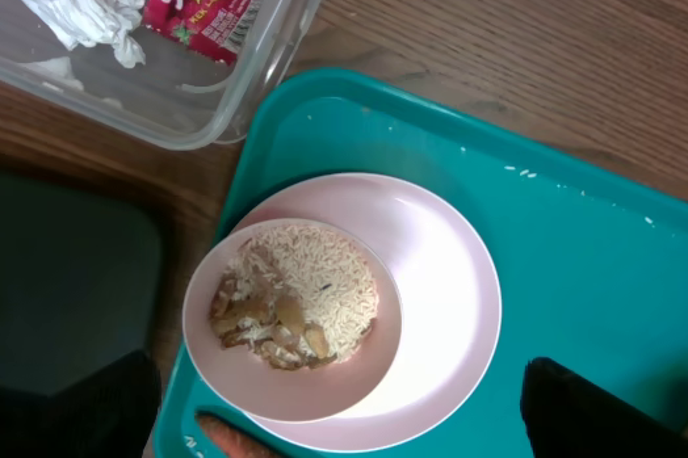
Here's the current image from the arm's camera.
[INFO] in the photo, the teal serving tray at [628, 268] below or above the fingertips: above
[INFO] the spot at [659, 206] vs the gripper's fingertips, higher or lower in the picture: higher
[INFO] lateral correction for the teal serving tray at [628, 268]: right
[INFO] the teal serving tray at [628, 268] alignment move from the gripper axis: 19.7cm to the right, 8.4cm down
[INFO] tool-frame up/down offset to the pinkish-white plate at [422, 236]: 5.5cm down
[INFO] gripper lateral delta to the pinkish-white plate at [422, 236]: 5.1cm to the right
